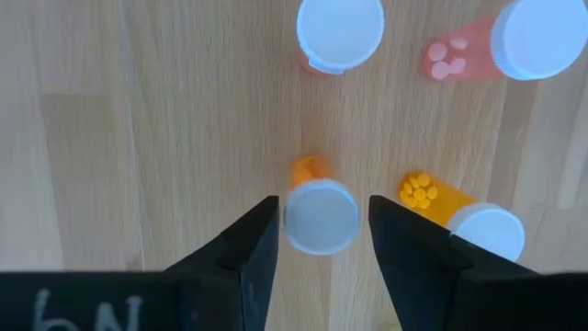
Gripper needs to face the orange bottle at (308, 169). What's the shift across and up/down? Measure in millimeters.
Left by 3 mm and up by 1 mm.
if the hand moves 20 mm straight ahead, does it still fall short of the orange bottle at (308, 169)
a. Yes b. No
a
